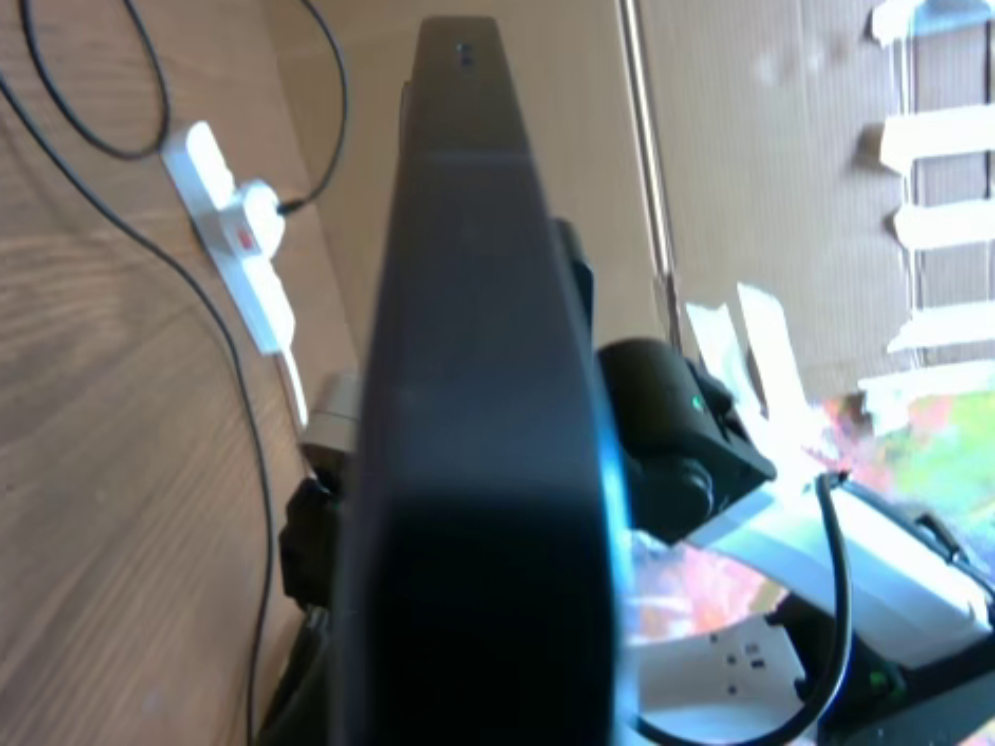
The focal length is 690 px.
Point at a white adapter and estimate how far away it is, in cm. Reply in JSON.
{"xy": [239, 225], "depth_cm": 53.9}
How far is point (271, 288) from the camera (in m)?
0.62
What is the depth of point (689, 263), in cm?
89.1
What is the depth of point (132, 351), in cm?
42.7
